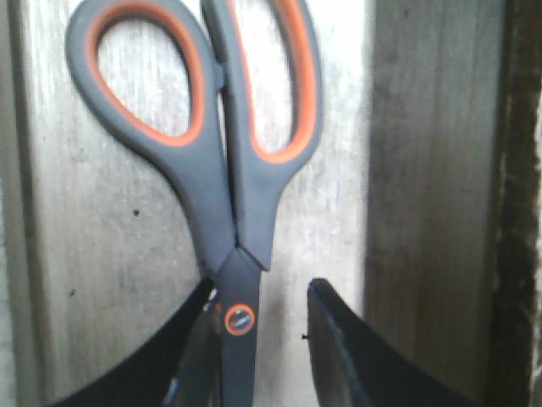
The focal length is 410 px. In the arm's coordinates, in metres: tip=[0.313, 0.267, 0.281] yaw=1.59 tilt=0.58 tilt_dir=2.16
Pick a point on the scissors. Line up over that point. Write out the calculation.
Scissors: pixel (229, 213)
Spot straight below the gripper: (241, 287)
Offset right in the picture ≈ -0.003 m
Offset up in the picture ≈ 0.025 m
Picture right, in the arm's axes = (cos(yaw), sin(yaw)) = (cos(1.59), sin(1.59)) = (-0.019, 1.000)
Picture up, in the arm's axes = (-sin(yaw), cos(yaw)) = (-1.000, -0.019)
Move = offset right × picture right + offset up × picture up = -0.003 × (-0.019, 1.000) + 0.025 × (-1.000, -0.019) = (-0.025, -0.003) m
Goal = tip + move = (0.313, 0.267) + (-0.025, -0.003) = (0.288, 0.264) m
Distance to move = √((-0.025)² + (-0.003)²) = 0.025 m
Lined up before the move (within 0.02 m)? 0.025 ≥ 0.02, so no
